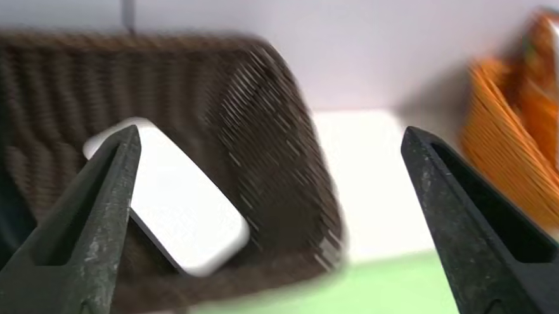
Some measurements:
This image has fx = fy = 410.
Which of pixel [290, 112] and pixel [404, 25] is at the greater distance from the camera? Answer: pixel [404, 25]
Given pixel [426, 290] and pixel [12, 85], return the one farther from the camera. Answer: pixel [426, 290]
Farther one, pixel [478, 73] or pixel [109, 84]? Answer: pixel [478, 73]
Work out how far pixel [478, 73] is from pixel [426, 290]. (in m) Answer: about 0.217 m
